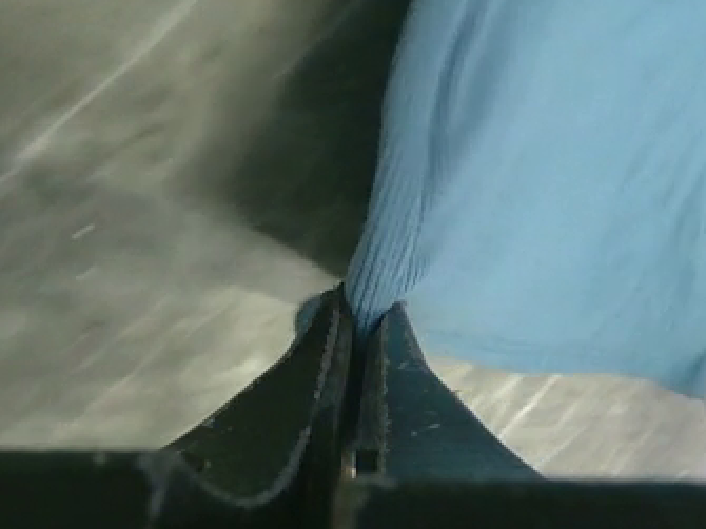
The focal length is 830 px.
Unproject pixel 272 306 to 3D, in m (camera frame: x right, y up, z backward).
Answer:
(-0.021, -0.011, -0.223)

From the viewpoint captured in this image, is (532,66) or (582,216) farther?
(582,216)

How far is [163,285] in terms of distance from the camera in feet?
0.63

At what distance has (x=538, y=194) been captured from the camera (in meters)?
0.28

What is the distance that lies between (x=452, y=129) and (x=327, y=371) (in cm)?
12.7

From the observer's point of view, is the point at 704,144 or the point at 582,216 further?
the point at 704,144

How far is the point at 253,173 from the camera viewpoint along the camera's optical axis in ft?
0.63

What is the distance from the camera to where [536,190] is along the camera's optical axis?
0.28 meters

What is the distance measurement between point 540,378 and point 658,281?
0.08 m

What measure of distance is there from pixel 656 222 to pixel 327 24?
23.3 cm

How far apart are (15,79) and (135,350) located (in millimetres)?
76

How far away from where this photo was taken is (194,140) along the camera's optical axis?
175 mm

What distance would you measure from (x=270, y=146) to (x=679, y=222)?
258 mm

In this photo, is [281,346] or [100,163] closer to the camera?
[100,163]

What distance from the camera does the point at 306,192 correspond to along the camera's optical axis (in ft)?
0.68

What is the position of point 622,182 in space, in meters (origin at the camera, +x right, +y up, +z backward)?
(0.107, 0.033, -0.320)

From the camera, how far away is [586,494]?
0.03 m

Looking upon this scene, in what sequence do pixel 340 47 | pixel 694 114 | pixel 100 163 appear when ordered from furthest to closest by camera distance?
pixel 694 114 → pixel 340 47 → pixel 100 163

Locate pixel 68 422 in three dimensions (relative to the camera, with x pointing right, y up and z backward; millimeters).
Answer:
(-65, -36, -196)

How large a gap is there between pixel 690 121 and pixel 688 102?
1.3cm

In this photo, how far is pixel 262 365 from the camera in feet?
0.77

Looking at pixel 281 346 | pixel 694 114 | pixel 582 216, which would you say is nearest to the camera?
pixel 281 346

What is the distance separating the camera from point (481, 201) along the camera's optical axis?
0.26 metres
